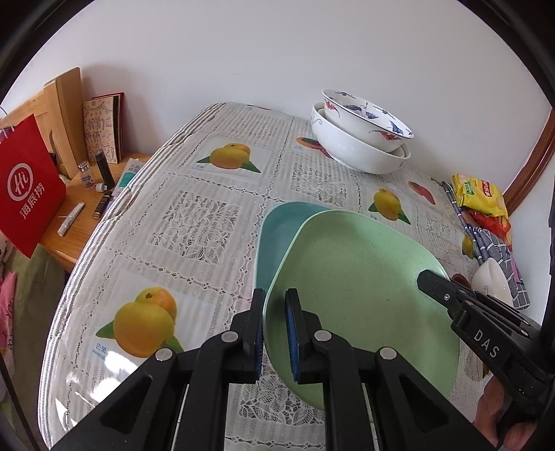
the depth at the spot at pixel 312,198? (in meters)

0.264 meters.

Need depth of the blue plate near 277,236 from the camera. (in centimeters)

18.0 centimeters.

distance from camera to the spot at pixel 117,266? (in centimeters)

16.1 centimeters.

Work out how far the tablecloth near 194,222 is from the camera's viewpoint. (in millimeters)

209 millimeters.

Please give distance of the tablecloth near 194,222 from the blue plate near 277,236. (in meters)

0.091 meters.

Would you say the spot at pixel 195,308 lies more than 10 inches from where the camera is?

No.

